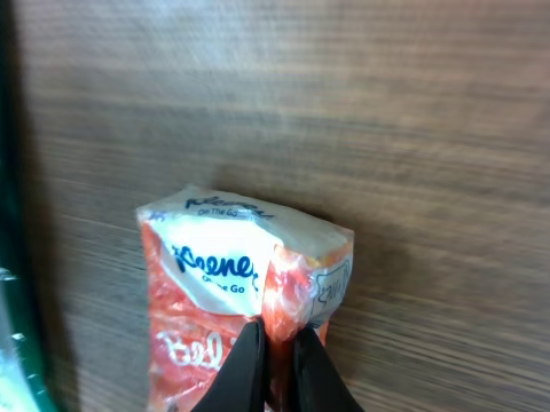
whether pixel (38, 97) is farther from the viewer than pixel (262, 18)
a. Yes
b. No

a.

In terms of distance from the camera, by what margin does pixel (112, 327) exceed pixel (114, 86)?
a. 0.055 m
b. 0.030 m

b.

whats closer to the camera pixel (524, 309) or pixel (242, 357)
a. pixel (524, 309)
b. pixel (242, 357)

b.

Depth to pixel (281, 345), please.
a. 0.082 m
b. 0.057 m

a.

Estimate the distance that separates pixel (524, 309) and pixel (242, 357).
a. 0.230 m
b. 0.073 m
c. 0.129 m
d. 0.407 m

b.

